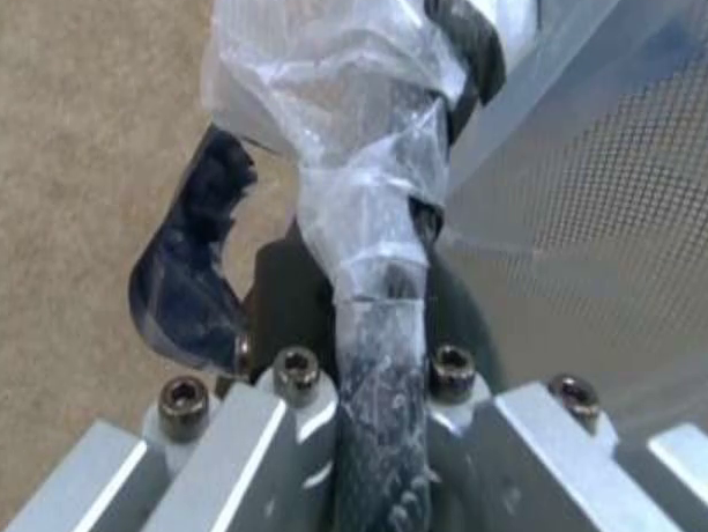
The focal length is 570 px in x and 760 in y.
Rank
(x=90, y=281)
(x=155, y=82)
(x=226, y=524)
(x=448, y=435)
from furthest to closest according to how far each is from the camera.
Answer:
(x=155, y=82)
(x=90, y=281)
(x=448, y=435)
(x=226, y=524)

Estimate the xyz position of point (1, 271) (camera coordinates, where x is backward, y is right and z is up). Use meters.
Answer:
(-0.410, -0.276, -0.004)

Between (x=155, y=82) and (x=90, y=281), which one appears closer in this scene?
(x=90, y=281)

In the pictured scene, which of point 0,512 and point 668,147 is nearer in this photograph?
point 668,147

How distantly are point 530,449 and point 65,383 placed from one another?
0.407 metres

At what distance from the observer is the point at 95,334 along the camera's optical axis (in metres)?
0.423

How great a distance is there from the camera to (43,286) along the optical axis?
41.9cm

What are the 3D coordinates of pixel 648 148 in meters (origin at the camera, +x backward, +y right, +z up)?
(-0.223, 0.109, 0.033)

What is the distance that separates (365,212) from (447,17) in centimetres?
3.4

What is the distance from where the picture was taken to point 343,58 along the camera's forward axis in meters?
0.115

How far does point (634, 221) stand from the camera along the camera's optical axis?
23.5 centimetres

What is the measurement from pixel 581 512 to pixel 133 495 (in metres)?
0.060

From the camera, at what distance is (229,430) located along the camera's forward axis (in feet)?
0.271

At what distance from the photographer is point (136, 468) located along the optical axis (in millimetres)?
79

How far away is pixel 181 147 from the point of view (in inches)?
19.44

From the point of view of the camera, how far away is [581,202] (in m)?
0.242

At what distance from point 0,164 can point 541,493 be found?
482 mm
